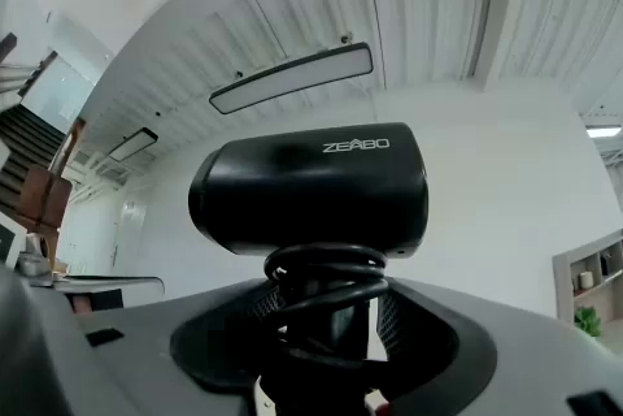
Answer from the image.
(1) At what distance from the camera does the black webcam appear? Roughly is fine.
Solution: 0.09 metres
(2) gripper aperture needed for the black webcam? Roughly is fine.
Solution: 0.06 metres
